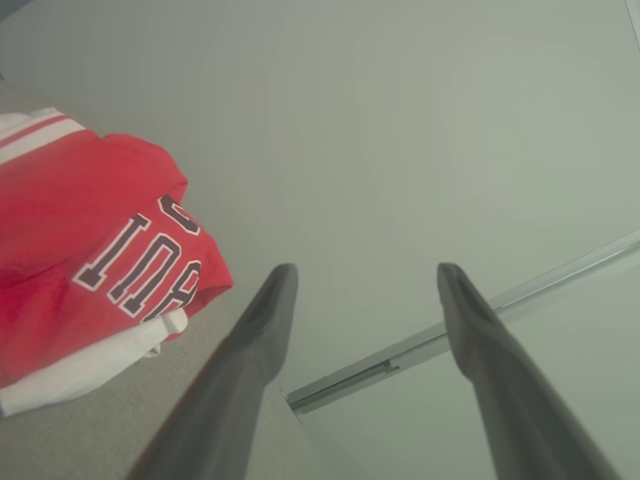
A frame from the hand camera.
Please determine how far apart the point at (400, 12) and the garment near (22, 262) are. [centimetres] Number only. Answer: 67
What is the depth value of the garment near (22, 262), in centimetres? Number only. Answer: 18
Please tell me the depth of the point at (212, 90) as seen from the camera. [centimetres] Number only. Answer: 68
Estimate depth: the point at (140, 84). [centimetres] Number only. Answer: 68
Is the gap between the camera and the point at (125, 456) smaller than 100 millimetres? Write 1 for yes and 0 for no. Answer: 0
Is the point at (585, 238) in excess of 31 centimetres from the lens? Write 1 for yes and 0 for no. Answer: 1
